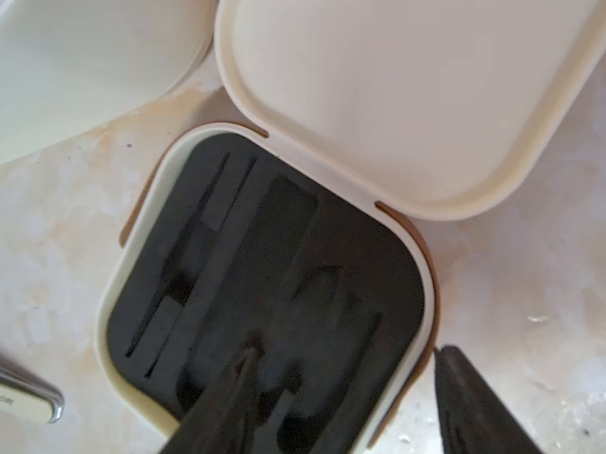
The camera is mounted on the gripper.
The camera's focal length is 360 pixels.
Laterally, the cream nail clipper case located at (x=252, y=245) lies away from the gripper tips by 3 centimetres left.
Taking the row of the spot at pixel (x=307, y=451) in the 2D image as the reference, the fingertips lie above it.
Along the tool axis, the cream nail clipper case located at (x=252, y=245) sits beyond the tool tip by 5 centimetres.
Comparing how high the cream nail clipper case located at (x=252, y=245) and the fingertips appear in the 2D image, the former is higher.
